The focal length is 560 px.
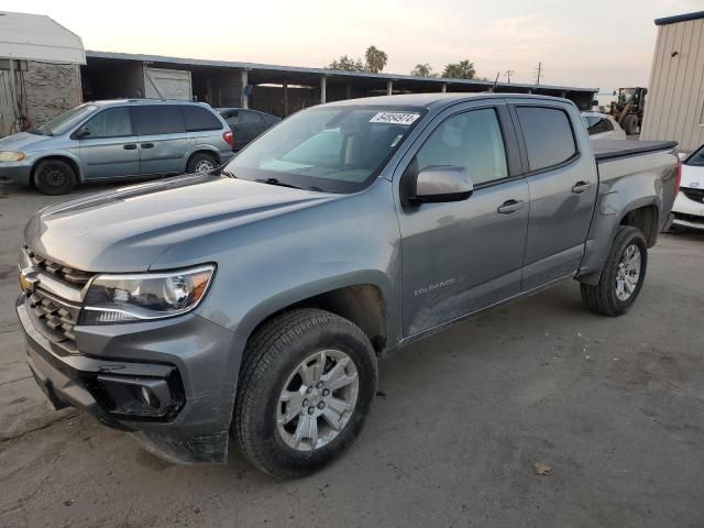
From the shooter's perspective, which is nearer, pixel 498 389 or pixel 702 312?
pixel 498 389

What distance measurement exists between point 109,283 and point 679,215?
8243mm

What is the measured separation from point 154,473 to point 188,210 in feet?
4.27

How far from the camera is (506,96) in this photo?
3.76m

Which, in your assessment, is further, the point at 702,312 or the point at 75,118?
the point at 75,118

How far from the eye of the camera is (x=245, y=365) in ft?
7.86

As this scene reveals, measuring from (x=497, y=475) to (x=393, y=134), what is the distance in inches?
74.9

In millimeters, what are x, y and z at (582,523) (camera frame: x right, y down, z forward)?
(1004, 1129, 2432)

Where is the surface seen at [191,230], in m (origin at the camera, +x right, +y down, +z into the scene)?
(-0.68, -0.14, 2.36)

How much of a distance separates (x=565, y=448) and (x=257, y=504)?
163 cm

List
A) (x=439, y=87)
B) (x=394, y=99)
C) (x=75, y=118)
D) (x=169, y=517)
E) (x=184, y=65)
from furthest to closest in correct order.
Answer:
1. (x=439, y=87)
2. (x=184, y=65)
3. (x=75, y=118)
4. (x=394, y=99)
5. (x=169, y=517)

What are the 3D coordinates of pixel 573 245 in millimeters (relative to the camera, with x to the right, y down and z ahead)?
(1657, -136, 4172)

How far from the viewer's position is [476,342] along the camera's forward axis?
14.2 feet

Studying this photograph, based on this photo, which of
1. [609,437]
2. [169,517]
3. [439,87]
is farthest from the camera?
[439,87]

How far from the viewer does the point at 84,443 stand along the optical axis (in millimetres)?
2953

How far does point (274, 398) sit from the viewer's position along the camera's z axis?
2.43 metres

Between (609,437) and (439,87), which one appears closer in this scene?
(609,437)

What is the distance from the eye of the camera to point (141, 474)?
2732 mm

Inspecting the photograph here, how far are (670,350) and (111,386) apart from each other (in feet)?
12.9

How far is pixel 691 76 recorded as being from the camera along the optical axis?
14555 mm

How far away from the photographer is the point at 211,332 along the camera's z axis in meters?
2.20

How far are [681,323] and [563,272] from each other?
4.69 ft

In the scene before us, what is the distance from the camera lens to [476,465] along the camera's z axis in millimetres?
2818
